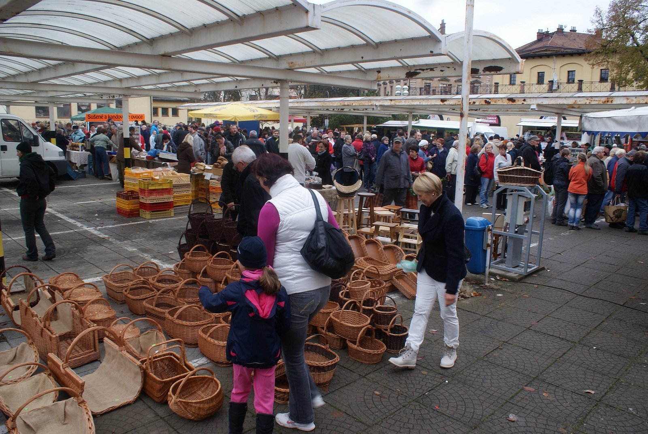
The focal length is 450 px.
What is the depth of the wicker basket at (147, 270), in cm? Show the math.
Edges: (138, 275), (156, 263)
Real span ≈ 28.0 cm
Span in the image = √((156 - 138)² + (275 - 263)²) = 22 px
Distance = focal length · real span / span in the image = 450 · 28.0 / 22 = 572.7 cm
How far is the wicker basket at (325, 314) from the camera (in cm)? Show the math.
Edges: (336, 302), (313, 325)
Real span ≈ 33.1 cm
Span in the image = √((336 - 313)² + (325 - 302)²) = 33 px
Distance = focal length · real span / span in the image = 450 · 33.1 / 33 = 451.4 cm
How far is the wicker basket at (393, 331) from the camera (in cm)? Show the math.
Edges: (397, 313), (396, 353)
Real span ≈ 37.3 cm
Span in the image = √((397 - 396)² + (353 - 313)²) = 40 px
Distance = focal length · real span / span in the image = 450 · 37.3 / 40 = 419.6 cm
